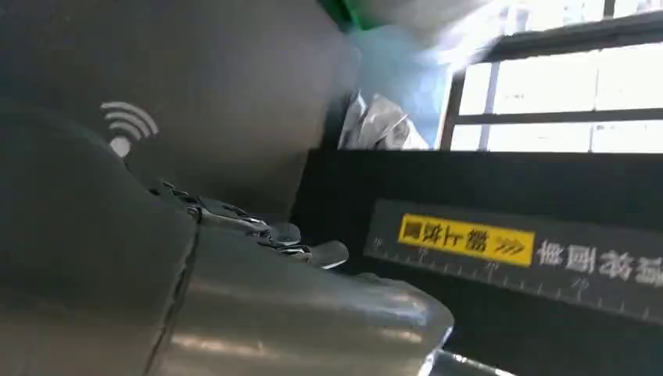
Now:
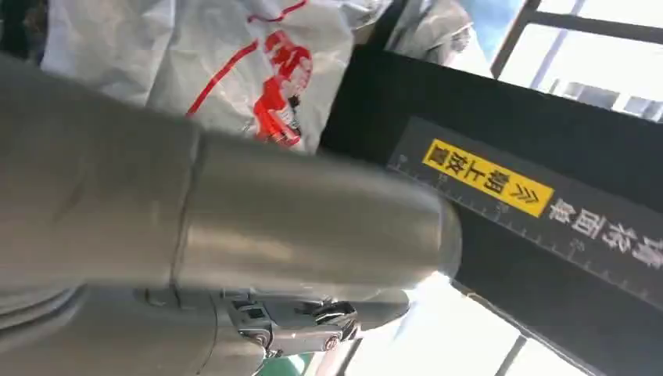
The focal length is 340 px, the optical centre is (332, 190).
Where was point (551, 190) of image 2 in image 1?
[533, 234]
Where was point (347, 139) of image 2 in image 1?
[318, 236]
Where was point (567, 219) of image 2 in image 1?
[558, 260]
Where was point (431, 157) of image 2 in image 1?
[405, 234]
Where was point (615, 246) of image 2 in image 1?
[616, 275]
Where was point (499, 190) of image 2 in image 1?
[483, 248]
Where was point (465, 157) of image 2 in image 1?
[439, 224]
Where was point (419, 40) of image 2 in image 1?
[365, 137]
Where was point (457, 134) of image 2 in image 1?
[424, 205]
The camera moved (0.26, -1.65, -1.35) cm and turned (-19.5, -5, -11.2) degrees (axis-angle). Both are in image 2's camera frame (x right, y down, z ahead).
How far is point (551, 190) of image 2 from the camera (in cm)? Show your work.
Same point in image 1: (533, 234)
Lens distortion: small
With the camera's turn undone = (533, 234) rotated by (19.5, 5, 11.2) degrees = (572, 161)
Disparity in y = 161 − 190 = -29 px
Pixels from centre = 161 − 190 = -29 px
Depth = (focal length × move down − pixels from centre × move ahead) ÷ disparity = (340 × (-1.65) − (-29) × (-1.35)) ÷ (-29) = (-561 − 39.15) ÷ (-29) = -600.15 ÷ (-29) = 20.7 cm
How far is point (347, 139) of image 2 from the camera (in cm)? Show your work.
Same point in image 1: (318, 236)
Lens distortion: small
With the camera's turn undone = (318, 236) rotated by (19.5, 5, 11.2) degrees = (351, 119)
Disparity in y = 119 − 139 = -20 px
Pixels from centre = 119 − 190 = -71 px
Depth = (focal length × move down − pixels from centre × move ahead) ÷ disparity = (340 × (-1.65) − (-71) × (-1.35)) ÷ (-20) = (-561 − 95.85) ÷ (-20) = -656.85 ÷ (-20) = 32.8 cm
